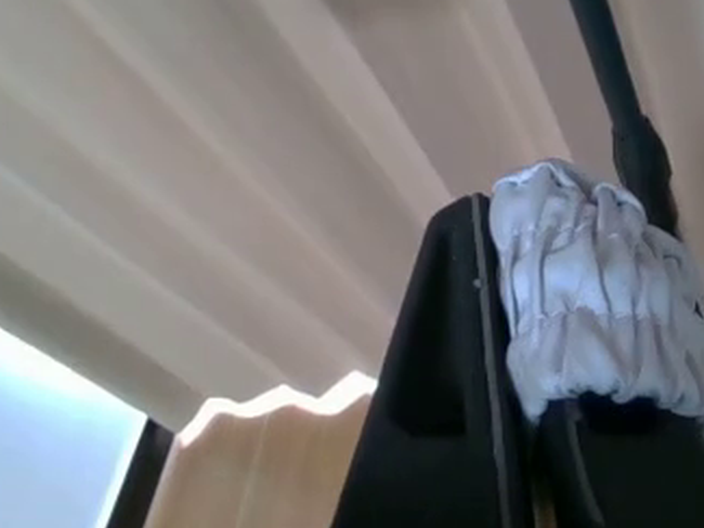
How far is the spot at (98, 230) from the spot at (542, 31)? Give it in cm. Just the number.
70.5
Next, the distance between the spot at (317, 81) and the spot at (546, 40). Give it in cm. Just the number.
24.6
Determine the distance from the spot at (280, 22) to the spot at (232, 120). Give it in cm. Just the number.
15.9
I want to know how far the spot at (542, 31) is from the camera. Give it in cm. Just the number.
64.2
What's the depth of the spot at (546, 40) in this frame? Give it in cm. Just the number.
64.8
